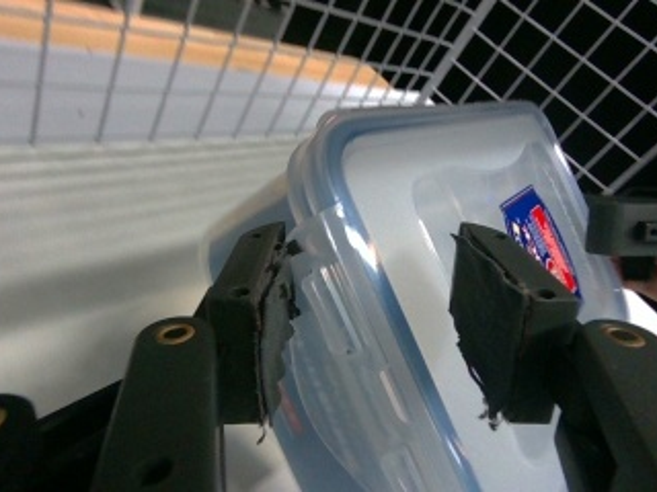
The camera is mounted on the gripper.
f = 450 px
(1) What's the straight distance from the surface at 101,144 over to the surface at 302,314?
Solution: ~15.3 cm
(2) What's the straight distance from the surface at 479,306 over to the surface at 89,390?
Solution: ~11.1 cm
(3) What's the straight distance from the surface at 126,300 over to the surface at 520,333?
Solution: ~12.9 cm
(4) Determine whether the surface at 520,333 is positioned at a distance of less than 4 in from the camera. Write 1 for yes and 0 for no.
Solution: 1
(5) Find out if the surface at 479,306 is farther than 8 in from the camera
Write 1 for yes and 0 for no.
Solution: 0
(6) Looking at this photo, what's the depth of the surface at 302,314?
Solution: ~9.6 cm
